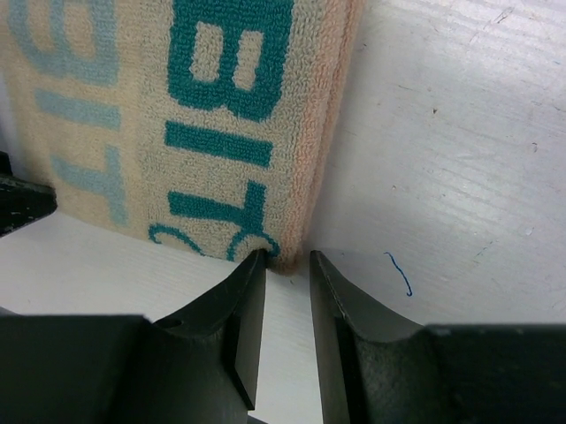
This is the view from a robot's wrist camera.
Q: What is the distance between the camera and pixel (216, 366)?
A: 5.6 centimetres.
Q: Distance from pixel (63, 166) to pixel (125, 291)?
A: 7.7 centimetres.
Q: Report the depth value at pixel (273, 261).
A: 14.4 centimetres.
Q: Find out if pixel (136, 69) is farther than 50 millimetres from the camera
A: Yes.
